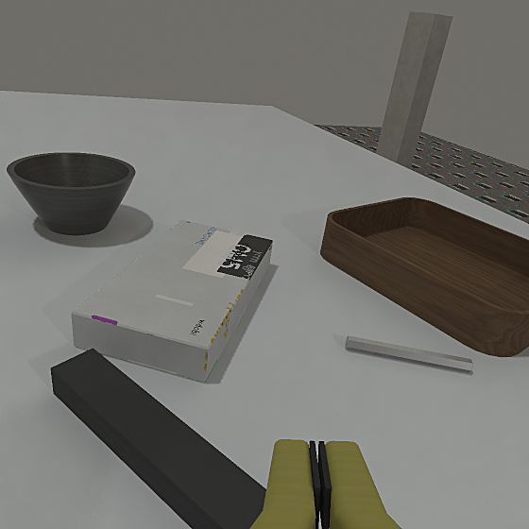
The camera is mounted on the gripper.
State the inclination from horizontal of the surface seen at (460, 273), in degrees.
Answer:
0°
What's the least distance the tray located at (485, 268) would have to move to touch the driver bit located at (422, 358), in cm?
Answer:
1.9 cm
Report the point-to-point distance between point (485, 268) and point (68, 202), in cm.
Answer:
30.8 cm
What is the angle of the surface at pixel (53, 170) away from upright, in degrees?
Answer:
25°
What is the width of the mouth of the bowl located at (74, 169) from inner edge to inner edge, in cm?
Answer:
7.5 cm
